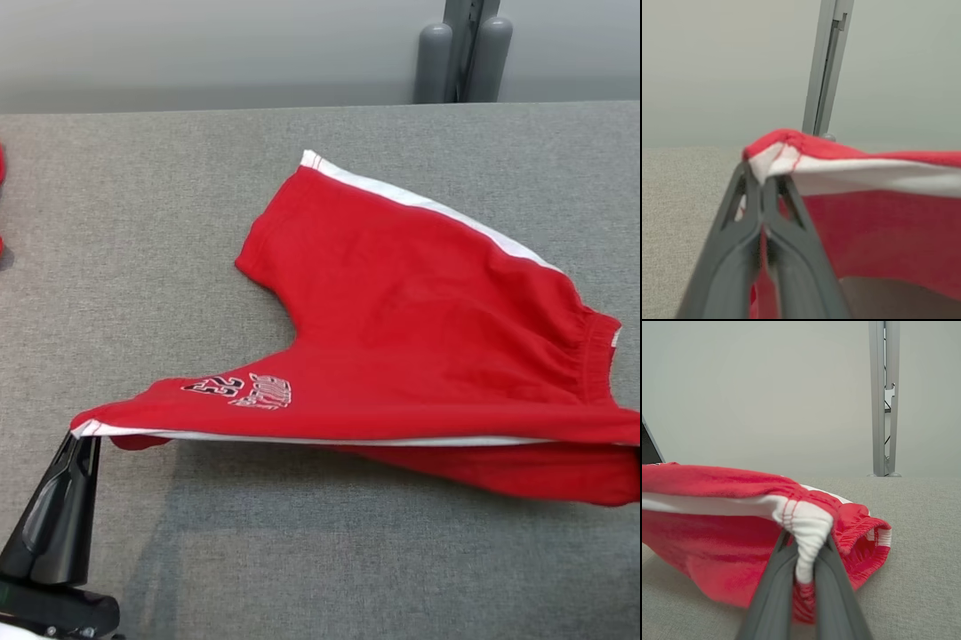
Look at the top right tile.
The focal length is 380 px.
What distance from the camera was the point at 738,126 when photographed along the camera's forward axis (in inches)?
30.31

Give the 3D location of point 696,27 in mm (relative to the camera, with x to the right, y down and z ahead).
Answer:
(-185, -231, 642)

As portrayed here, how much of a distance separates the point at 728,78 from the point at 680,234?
17.98 inches

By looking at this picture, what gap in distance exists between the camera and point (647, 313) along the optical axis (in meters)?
0.24

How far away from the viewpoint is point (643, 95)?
67.6 centimetres

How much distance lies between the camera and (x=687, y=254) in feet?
0.95

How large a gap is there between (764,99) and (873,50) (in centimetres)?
24.5

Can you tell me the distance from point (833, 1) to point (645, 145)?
1.471ft

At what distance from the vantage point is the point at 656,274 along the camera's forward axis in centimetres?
27.1

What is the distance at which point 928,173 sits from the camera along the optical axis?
0.12 metres

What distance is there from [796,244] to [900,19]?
774 millimetres

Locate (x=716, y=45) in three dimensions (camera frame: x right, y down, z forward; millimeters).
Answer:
(-155, -205, 670)

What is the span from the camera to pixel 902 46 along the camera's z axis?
0.80 meters

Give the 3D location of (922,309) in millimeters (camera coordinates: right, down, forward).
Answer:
(81, 101, 282)

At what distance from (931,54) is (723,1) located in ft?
1.50

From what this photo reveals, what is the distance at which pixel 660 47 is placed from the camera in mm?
641

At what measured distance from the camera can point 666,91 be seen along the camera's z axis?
0.69m

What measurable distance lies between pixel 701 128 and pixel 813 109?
23.3cm
